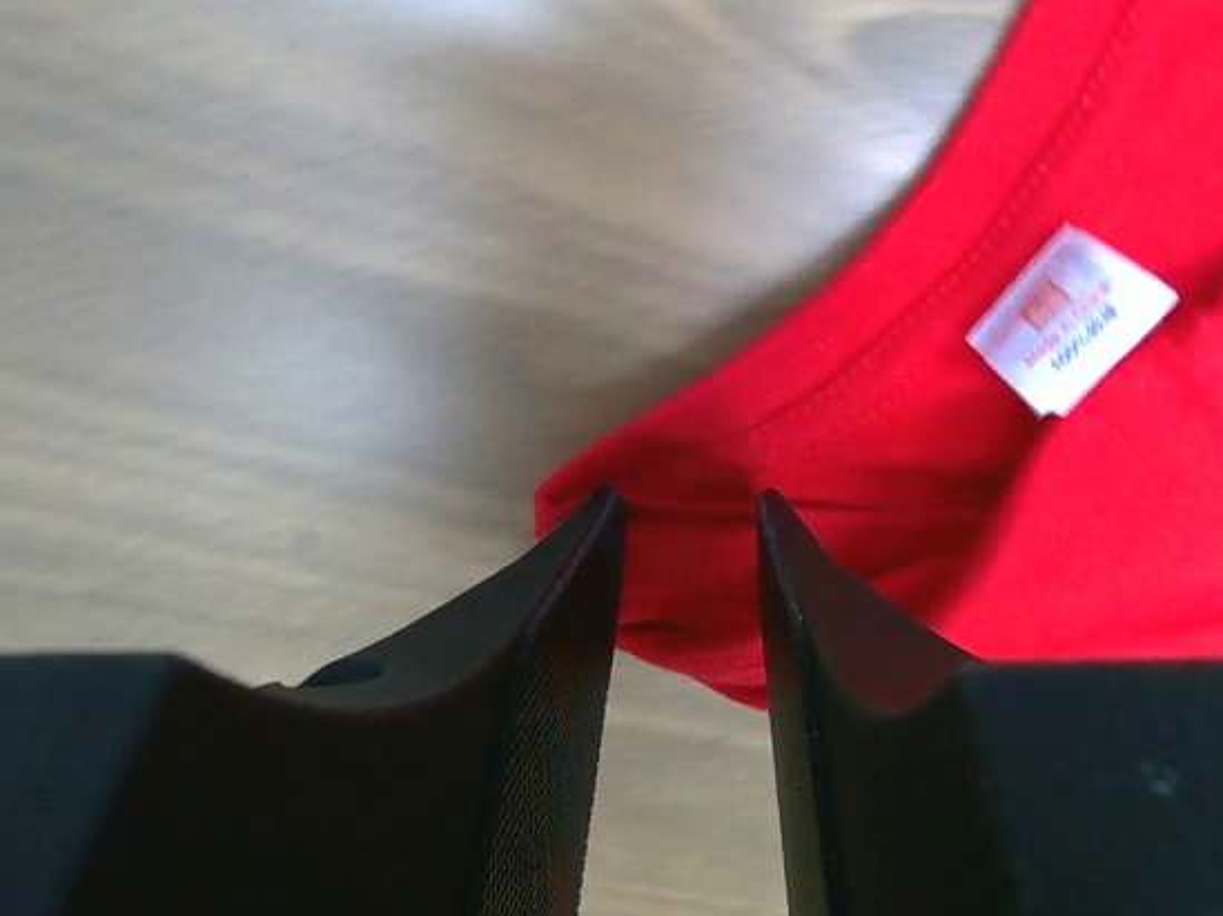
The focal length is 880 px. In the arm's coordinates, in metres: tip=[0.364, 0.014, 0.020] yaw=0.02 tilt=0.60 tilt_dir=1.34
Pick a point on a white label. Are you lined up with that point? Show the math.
White label: pixel (1081, 304)
Where the gripper would land, going straight down: (679, 501)
Gap right in the picture ≈ 0.064 m
Gap up in the picture ≈ 0.035 m
Picture right, in the arm's axes = (cos(yaw), sin(yaw)) = (cos(0.02), sin(0.02)) = (1.000, 0.020)
Picture up, in the arm's axes = (-sin(yaw), cos(yaw)) = (-0.020, 1.000)
Move = gap right · picture right + gap up · picture up = 0.064 · (1.000, 0.020) + 0.035 · (-0.020, 1.000) = (0.063, 0.036) m
New position = tip + move = (0.364, 0.014) + (0.063, 0.036) = (0.427, 0.050) m
Distance to move = √(0.063² + 0.036²) = 0.073 m
Lined up (within 0.02 m)? 0.073 ≥ 0.02, so no
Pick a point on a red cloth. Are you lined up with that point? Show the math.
Red cloth: pixel (1199, 96)
Where the gripper would land, going straight down: (679, 501)
Gap right in the picture ≈ 0.087 m
Gap up in the picture ≈ 0.066 m
Picture right, in the arm's axes = (cos(yaw), sin(yaw)) = (cos(0.02), sin(0.02)) = (1.000, 0.020)
Picture up, in the arm's axes = (-sin(yaw), cos(yaw)) = (-0.020, 1.000)
Move = gap right · picture right + gap up · picture up = 0.087 · (1.000, 0.020) + 0.066 · (-0.020, 1.000) = (0.086, 0.068) m
New position = tip + move = (0.364, 0.014) + (0.086, 0.068) = (0.450, 0.082) m
Distance to move = √(0.086² + 0.068²) = 0.110 m
Lined up (within 0.02 m)? 0.110 ≥ 0.02, so no
